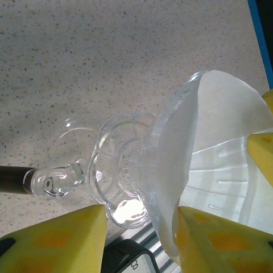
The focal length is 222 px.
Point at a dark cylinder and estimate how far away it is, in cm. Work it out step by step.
Pixel: (4, 179)
Edge pixels: (5, 192), (7, 166)
Size in pixels = sqrt((7 - 5)**2 + (192 - 166)**2) = 26 px
Actual size ~ 2.0 cm
Distance from the camera = focal length * actual size / size in pixels = 222 * 2.0 / 26 = 17.1 cm
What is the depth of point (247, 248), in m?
0.060
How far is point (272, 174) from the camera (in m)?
0.127
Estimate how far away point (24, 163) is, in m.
0.237
